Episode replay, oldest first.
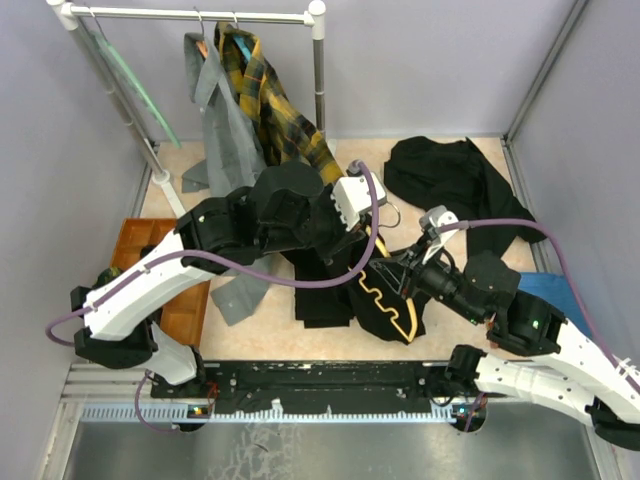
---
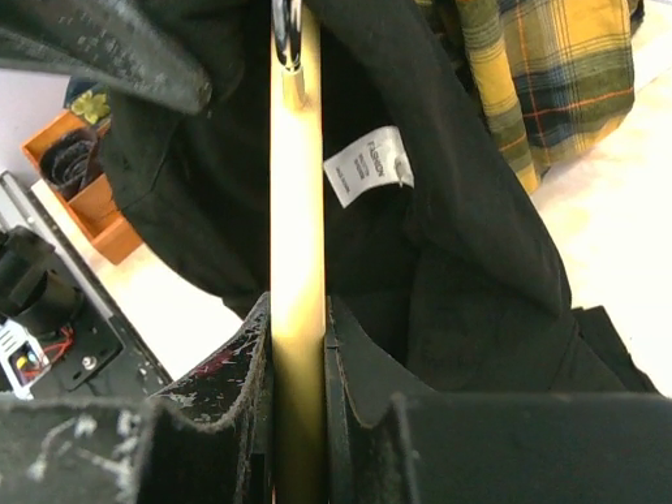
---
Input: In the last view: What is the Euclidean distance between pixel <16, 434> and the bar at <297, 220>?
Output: ~7.8 cm
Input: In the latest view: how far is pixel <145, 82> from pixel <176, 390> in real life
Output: My estimate is 6.5 cm.
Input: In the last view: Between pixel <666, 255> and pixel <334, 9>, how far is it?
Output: Roughly 45.4 cm.
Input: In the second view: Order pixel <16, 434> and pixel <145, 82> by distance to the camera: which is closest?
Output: Pixel <16, 434> is nearer.
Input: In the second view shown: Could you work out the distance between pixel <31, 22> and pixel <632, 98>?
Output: Straight line: 42.2 cm.
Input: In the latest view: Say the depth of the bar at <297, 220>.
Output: Approximately 10.7 cm.
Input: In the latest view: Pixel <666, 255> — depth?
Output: The depth is 45.9 cm.
